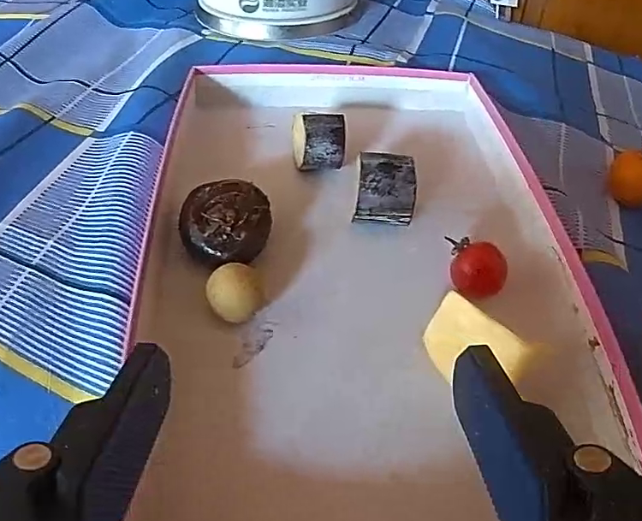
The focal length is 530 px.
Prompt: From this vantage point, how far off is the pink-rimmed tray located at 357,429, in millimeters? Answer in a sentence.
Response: The estimated depth of the pink-rimmed tray located at 357,429 from the camera is 193 mm.

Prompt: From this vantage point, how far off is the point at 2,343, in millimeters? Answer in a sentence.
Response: The estimated depth of the point at 2,343 from the camera is 202 mm.

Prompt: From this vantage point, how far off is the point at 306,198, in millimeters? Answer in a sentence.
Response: The estimated depth of the point at 306,198 from the camera is 278 mm.

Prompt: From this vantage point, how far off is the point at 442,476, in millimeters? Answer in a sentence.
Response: The estimated depth of the point at 442,476 from the camera is 181 mm.

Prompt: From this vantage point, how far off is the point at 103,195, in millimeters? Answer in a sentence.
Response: The estimated depth of the point at 103,195 from the camera is 263 mm.

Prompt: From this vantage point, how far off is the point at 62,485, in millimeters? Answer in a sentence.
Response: The estimated depth of the point at 62,485 from the camera is 70 mm.

